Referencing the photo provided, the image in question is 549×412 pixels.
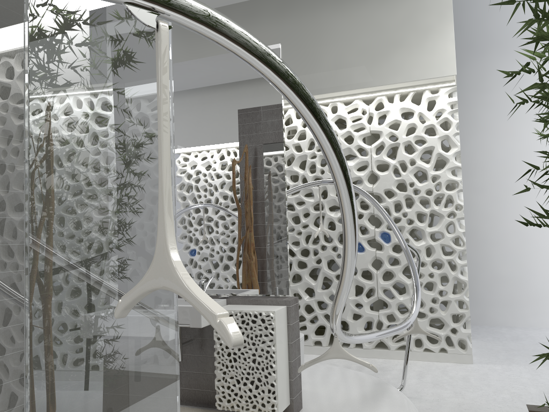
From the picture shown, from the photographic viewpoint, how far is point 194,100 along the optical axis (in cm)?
403

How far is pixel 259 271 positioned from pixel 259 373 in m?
0.79

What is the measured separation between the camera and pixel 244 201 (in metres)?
3.82

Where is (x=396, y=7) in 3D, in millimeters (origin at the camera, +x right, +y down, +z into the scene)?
(1358, -2206, 5295)

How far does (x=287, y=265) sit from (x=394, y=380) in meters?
2.00

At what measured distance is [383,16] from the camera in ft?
17.5

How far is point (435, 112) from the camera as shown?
549cm

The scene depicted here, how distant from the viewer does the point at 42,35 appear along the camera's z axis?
1.50 metres

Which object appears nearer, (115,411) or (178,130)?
(115,411)

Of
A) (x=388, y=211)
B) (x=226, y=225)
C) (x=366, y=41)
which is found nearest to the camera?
(x=226, y=225)

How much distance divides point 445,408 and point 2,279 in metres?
3.67

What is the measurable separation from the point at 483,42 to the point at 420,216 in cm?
311

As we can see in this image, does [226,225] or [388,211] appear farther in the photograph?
[388,211]

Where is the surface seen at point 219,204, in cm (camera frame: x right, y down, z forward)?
(-45, -2, 390)

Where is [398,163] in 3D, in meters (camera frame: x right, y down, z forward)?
(1.47, -0.50, 5.63)

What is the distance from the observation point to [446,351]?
5.35 m

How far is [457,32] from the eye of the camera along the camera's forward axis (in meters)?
7.59

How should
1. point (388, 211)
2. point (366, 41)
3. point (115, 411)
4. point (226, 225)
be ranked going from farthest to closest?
point (388, 211) → point (366, 41) → point (226, 225) → point (115, 411)

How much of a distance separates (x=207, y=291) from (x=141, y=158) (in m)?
2.16

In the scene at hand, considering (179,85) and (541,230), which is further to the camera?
(541,230)

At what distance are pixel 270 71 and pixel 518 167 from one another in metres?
7.13

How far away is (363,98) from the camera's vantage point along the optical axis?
580cm

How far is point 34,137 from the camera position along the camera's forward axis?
1448 mm
